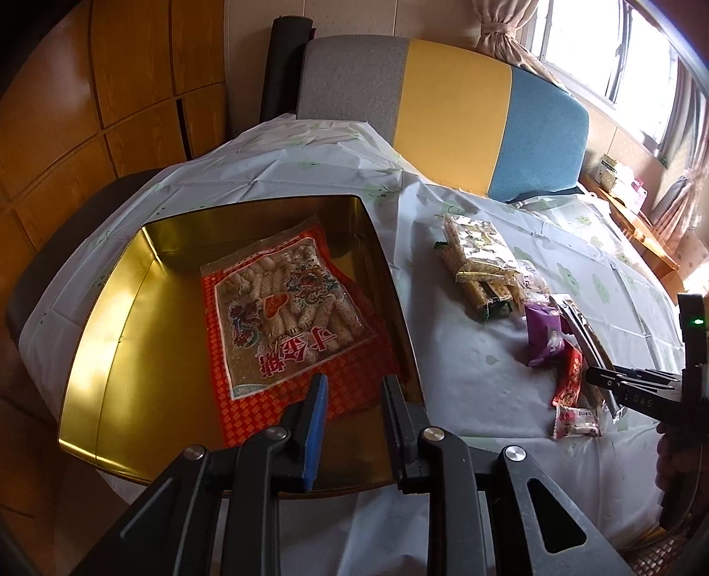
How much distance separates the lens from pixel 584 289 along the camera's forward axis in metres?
0.315

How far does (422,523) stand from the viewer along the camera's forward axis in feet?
0.457

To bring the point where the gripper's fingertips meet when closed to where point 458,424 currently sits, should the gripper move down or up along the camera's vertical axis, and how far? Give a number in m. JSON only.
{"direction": "down", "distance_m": 0.054}

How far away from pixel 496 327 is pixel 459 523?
0.242 m

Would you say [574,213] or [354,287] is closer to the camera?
[354,287]

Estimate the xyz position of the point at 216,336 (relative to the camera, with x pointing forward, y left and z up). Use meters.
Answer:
(0.220, 0.121, -0.024)

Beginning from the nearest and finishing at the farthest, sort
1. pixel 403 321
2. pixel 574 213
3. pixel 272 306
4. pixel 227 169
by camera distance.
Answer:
1. pixel 403 321
2. pixel 272 306
3. pixel 227 169
4. pixel 574 213

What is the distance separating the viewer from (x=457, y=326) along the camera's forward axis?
24.5 cm

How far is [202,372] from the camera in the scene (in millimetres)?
201

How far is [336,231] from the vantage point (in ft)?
1.015

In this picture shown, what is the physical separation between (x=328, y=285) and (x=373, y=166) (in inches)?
14.52

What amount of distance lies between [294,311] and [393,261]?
126 millimetres

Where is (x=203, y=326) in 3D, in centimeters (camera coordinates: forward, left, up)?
(22.9, 14.0, -1.6)

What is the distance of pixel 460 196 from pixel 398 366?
359mm

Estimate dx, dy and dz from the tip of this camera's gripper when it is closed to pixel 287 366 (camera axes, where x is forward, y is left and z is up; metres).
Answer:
(0.065, 0.048, -0.007)

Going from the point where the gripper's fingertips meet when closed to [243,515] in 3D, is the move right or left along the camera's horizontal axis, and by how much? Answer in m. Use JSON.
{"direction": "left", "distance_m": 0.024}

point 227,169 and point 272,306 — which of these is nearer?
point 272,306

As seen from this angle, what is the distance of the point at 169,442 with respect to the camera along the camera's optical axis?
0.526 ft

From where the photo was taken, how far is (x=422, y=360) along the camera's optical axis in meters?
0.223

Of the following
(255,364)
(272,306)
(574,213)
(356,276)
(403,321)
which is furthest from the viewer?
(574,213)

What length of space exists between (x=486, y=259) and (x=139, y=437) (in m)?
0.361

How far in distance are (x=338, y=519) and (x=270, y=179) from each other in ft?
1.531

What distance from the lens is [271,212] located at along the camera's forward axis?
0.936 feet

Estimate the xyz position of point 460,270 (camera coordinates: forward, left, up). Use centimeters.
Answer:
(24.6, -10.3, 3.7)

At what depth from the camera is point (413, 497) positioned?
0.500 feet

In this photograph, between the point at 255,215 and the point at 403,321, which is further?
the point at 255,215

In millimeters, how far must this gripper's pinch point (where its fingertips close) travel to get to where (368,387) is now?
58
